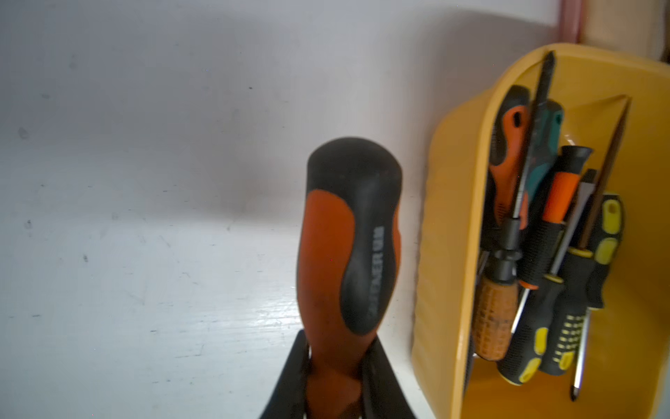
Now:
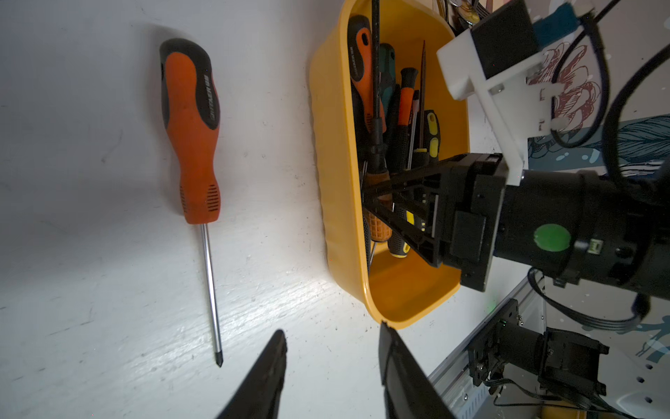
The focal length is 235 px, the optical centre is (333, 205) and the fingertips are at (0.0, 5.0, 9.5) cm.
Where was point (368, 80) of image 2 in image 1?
[510, 167]
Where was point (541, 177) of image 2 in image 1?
out of view
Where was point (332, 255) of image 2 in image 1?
[417, 354]
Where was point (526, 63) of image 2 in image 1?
out of view
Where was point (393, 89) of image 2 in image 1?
[548, 168]
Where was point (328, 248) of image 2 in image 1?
[415, 341]
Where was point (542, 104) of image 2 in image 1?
out of view
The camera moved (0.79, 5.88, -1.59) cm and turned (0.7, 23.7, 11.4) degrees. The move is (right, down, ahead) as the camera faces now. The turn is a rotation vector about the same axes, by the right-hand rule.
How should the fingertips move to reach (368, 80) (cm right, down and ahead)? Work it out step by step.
In image 1: (510, 167)
Lens distortion: small, but non-square pixels can throw off triangulation
Depth by eye ≈ 18.6 cm
Right of the camera ≈ 2.8 cm
Down from the camera ≈ -9.2 cm
From the fingertips = (right, down, depth) - fingertips = (2.8, -9.2, 18.6) - (0.0, 5.0, 9.5) = (2.8, -14.2, 9.1) cm
Between the fingers? no
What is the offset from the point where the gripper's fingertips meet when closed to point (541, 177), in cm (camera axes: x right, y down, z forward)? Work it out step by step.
In image 1: out of view, so can't triangulate
Depth by eye ≈ 13.2 cm
Right of the camera = (x - centre x) * depth / focal length = (541 - 333) * 13.2 / 235 = 11.7 cm
Down from the camera = (y - centre y) * depth / focal length = (177 - 205) * 13.2 / 235 = -1.6 cm
From the fingertips = (right, down, depth) - fingertips = (11.7, -1.6, 13.2) - (0.0, 5.0, 9.5) = (11.7, -6.6, 3.7) cm
Between the fingers? no
